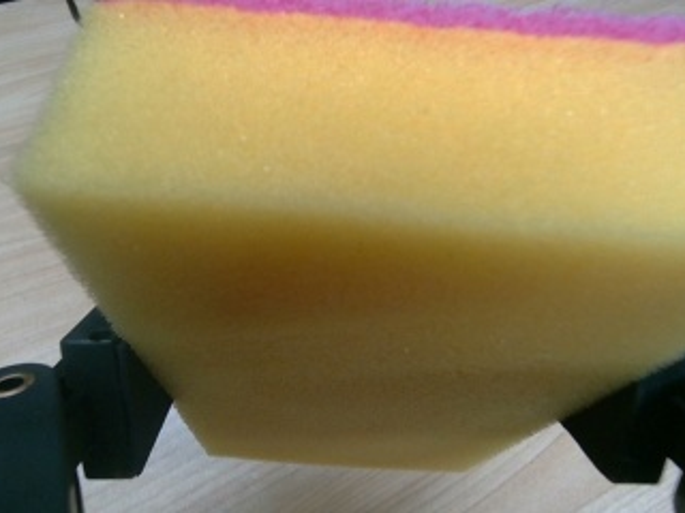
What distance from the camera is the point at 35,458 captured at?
0.049 m

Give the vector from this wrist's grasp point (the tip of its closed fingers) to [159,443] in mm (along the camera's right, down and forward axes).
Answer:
(-71, 65, 59)

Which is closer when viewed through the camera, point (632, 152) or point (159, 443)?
point (632, 152)

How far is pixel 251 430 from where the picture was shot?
0.086 metres

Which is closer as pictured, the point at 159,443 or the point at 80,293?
the point at 159,443

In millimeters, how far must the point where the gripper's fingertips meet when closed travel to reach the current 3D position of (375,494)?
100

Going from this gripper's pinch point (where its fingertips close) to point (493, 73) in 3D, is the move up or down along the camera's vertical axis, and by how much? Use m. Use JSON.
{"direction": "up", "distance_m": 0.022}

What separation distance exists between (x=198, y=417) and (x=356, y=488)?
0.112 metres

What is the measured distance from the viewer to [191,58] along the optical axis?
0.117 ft

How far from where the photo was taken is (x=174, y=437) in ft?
0.574

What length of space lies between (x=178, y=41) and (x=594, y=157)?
3.3 centimetres

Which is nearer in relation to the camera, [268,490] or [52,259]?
[268,490]

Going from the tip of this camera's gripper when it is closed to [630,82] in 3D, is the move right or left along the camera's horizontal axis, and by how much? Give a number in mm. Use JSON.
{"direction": "right", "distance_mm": 23}

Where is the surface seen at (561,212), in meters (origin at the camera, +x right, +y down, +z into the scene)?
(0.016, -0.003, 0.034)

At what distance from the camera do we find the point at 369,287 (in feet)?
0.135

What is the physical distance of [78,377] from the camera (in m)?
0.065

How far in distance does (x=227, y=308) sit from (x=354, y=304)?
0.041 ft

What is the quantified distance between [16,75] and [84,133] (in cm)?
34.7

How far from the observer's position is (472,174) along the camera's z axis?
35 millimetres

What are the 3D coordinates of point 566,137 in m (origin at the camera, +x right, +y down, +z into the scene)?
(0.017, -0.009, 0.037)

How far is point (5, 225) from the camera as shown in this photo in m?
0.223

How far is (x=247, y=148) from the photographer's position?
33 millimetres

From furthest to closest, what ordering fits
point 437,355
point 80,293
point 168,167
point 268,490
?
point 80,293 → point 268,490 → point 437,355 → point 168,167

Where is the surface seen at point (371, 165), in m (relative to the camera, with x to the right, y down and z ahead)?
(0.002, -0.007, 0.034)

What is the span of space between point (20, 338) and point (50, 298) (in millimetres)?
22

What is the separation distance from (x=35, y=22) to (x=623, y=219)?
0.426 metres

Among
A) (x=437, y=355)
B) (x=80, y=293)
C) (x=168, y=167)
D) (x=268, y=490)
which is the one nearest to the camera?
(x=168, y=167)
